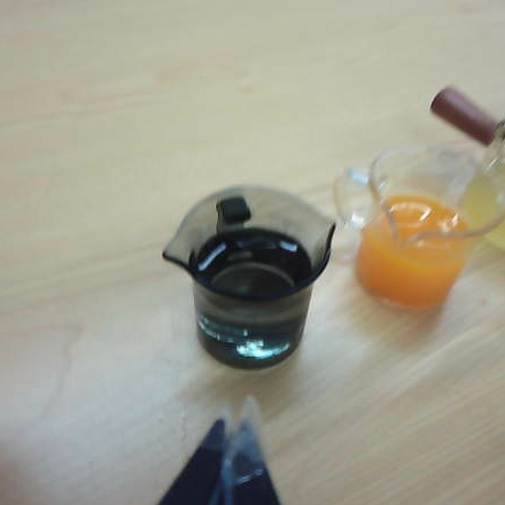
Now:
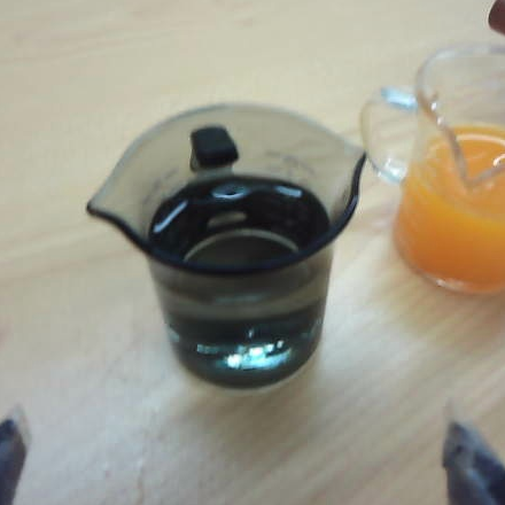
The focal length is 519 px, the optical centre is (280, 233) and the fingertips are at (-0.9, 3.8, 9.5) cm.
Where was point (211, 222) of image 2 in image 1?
[230, 258]
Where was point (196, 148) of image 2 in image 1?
[224, 211]
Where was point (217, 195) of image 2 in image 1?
[236, 242]
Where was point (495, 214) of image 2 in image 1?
[418, 259]
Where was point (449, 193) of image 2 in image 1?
[389, 245]
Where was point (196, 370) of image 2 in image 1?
[217, 356]
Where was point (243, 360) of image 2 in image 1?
[250, 350]
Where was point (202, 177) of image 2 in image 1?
[226, 229]
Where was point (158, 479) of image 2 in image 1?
[195, 424]
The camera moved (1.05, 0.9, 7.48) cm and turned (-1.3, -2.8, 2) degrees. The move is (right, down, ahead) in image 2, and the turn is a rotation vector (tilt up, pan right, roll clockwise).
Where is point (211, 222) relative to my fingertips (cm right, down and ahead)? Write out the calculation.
In image 1: (230, 258)
Lens distortion: small
Without the rotation = (230, 258) rotated by (1.3, 2.8, -2) degrees = (256, 247)
Disparity in x = 256 - 211 = 45 px
Pixels from centre = 256 - 280 = -24 px
Depth = (focal length * move right - pixels from centre * move ahead) / disparity = (519 * 1.05 - (-24) * 7.48) / 45 = (544.95 - (-179.52)) / 45 = 724.47 / 45 = 16.1 cm
Right of the camera = (x - centre x) * depth / focal length = (211 - 280) * 16.1 / 519 = -2.1 cm
Down from the camera = (y - centre y) * depth / focal length = (222 - 233) * 16.1 / 519 = -0.3 cm
Offset = (right, down, depth) - fingertips = (-2.1, -0.3, 16.1) - (-0.9, 3.8, 9.5) = (-1.2, -4.1, 6.6) cm
If I closed now, would that point be between the fingertips? no
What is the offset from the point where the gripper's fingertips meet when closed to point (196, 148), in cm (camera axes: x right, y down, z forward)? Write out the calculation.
In image 1: (224, 211)
Lens distortion: small
Without the rotation = (224, 211) rotated by (1.3, 2.8, -2) degrees = (249, 201)
Disparity in x = 249 - 196 = 53 px
Pixels from centre = 249 - 280 = -31 px
Depth = (focal length * move right - pixels from centre * move ahead) / disparity = (519 * 1.05 - (-31) * 7.48) / 53 = (544.95 - (-231.88)) / 53 = 776.83 / 53 = 14.7 cm
Right of the camera = (x - centre x) * depth / focal length = (196 - 280) * 14.7 / 519 = -2.4 cm
Down from the camera = (y - centre y) * depth / focal length = (148 - 233) * 14.7 / 519 = -2.4 cm
Offset = (right, down, depth) - fingertips = (-2.4, -2.4, 14.7) - (-0.9, 3.8, 9.5) = (-1.5, -6.2, 5.2) cm
If I closed now, would that point be between the fingertips? no
